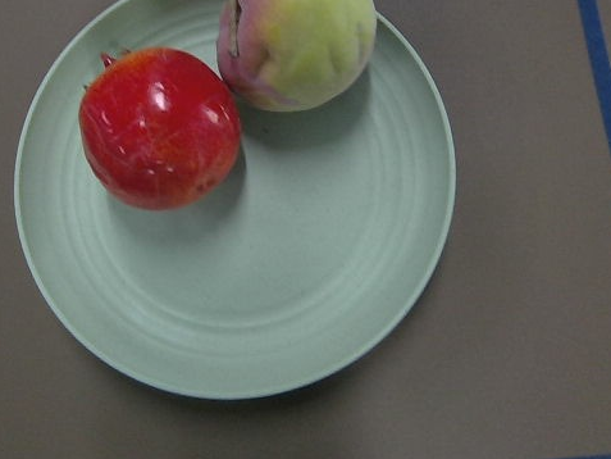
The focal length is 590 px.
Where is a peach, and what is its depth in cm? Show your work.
Pixel: (299, 26)
Opposite edges: (219, 21), (374, 37)
Size in pixels = √((374 − 219)² + (37 − 21)²) = 156 px
Physical size ≈ 7.5 cm
Depth = focal length × physical size ÷ size in pixels = 590 × 7.5 ÷ 156 = 28.4 cm
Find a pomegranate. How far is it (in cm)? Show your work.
Pixel: (160, 127)
Opposite edges: (149, 48), (171, 208)
Size in pixels = √((171 − 149)² + (208 − 48)²) = 162 px
Physical size ≈ 7.9 cm
Depth = focal length × physical size ÷ size in pixels = 590 × 7.9 ÷ 162 = 28.8 cm
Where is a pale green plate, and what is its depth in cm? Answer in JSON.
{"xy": [273, 295], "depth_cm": 31.4}
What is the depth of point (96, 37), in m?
0.33
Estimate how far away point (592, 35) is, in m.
0.33
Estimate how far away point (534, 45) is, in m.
0.33
